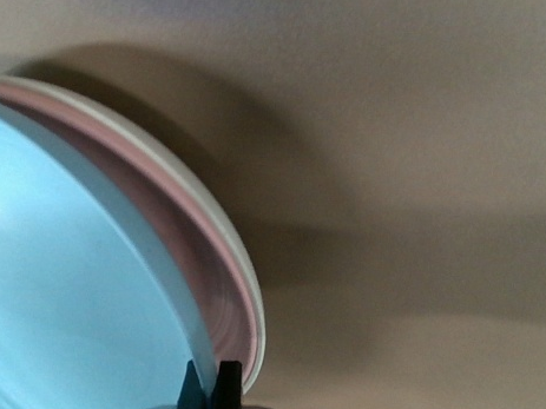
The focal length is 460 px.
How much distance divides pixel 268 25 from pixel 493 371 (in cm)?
15.7

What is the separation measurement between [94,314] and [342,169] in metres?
0.108

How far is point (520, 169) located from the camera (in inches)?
5.46

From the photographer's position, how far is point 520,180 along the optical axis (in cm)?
14.0

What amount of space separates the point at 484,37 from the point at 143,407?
18.4 centimetres

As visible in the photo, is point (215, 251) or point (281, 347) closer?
point (215, 251)

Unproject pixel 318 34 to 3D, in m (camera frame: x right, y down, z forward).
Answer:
(0.013, -0.050, 0.136)

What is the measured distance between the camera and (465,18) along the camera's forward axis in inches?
4.81

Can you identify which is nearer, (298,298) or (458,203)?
(458,203)

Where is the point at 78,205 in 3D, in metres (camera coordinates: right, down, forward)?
(-0.065, 0.000, 0.149)

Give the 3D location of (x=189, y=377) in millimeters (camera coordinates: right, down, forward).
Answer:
(-26, 55, 141)

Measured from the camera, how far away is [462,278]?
16.5 centimetres

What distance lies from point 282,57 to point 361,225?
6.5 cm

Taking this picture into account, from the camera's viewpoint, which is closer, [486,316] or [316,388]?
[486,316]

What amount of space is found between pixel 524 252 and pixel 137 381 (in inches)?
5.82

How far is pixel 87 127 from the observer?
0.126 m

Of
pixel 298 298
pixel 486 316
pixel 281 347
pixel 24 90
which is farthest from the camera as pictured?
pixel 281 347

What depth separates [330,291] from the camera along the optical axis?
18.9cm

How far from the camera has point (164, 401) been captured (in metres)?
0.171

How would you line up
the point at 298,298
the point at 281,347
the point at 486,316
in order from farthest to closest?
the point at 281,347, the point at 298,298, the point at 486,316

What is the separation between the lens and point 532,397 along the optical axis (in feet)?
0.605

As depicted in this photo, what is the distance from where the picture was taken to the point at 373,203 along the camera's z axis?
160mm

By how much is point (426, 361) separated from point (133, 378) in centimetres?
12.1
